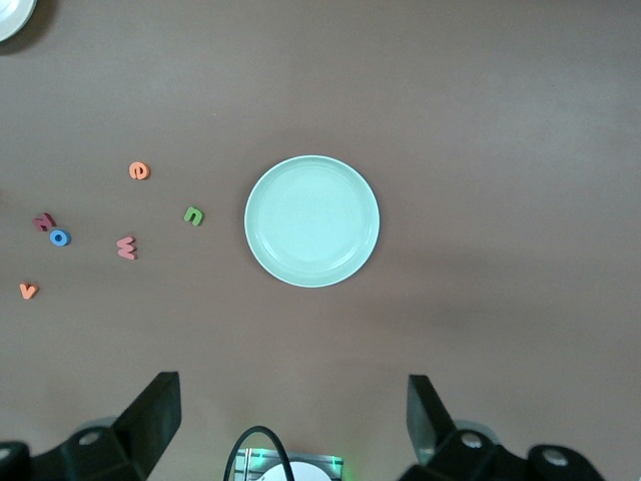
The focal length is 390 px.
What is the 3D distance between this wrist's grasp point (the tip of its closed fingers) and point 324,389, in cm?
53.8

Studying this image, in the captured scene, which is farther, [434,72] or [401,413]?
[401,413]

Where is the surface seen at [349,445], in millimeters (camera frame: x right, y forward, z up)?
(47, 695, -367)

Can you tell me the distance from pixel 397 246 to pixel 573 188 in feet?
0.93

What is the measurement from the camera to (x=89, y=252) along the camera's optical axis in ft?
1.97

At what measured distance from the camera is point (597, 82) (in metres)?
0.55

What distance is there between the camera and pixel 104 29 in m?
0.52

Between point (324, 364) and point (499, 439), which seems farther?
point (499, 439)

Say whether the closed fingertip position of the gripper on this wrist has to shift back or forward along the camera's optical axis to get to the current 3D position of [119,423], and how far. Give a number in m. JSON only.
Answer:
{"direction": "back", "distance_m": 0.049}

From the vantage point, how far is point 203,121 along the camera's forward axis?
1.820 feet

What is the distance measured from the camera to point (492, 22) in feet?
1.74

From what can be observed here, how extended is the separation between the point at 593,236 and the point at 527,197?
0.13 meters

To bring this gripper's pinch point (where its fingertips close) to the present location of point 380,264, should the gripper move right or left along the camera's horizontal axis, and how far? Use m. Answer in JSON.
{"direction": "right", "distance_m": 0.101}

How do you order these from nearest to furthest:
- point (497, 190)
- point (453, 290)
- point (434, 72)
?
point (434, 72) → point (497, 190) → point (453, 290)

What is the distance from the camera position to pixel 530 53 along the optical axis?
1.774 feet

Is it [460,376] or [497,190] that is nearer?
[497,190]

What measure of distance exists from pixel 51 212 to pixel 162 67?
0.913 ft

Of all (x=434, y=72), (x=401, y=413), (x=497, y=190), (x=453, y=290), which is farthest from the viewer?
(x=401, y=413)

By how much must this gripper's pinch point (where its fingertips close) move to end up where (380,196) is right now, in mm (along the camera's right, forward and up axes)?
(97, 423, 128)

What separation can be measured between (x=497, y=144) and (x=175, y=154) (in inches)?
18.64

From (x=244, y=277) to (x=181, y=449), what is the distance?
0.35 m

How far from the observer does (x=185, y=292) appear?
0.62 meters

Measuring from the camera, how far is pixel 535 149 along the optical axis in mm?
573

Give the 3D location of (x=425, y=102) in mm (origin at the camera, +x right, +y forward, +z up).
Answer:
(147, 554, 200)

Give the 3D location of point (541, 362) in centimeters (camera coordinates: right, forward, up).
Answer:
(37.5, 66.0, -20.6)

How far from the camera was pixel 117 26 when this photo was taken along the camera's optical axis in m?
0.52

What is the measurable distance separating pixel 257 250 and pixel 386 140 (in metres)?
0.25
